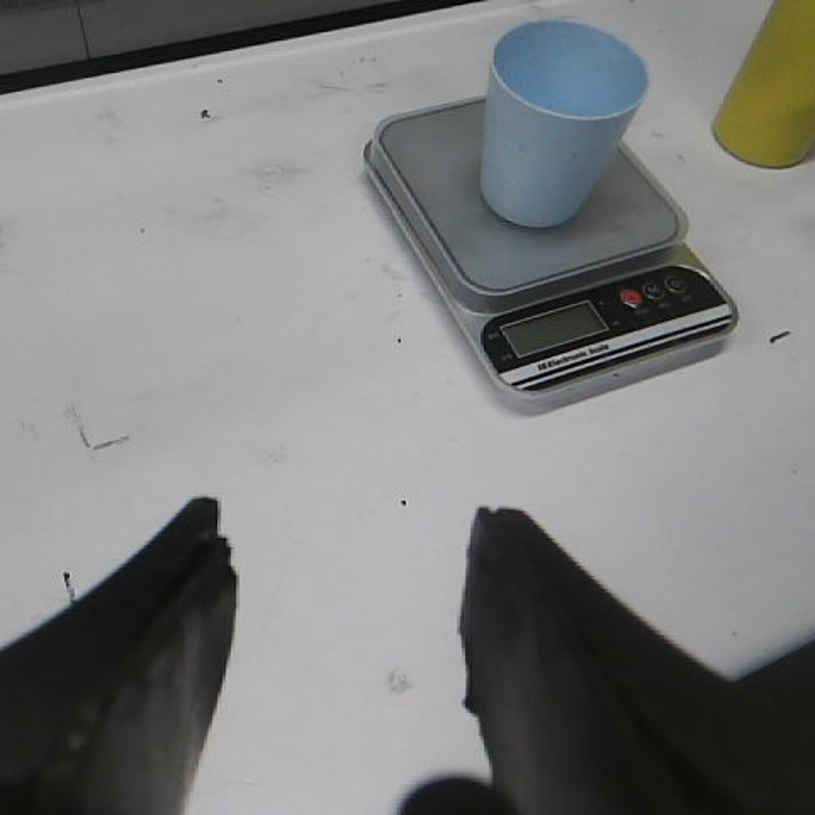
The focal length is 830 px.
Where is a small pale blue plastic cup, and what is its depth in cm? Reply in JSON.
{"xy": [566, 80], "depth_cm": 43.2}
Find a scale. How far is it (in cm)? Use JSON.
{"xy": [586, 306], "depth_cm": 44.1}
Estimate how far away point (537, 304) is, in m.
0.44
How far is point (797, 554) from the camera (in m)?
0.39
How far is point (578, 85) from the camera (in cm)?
43.2
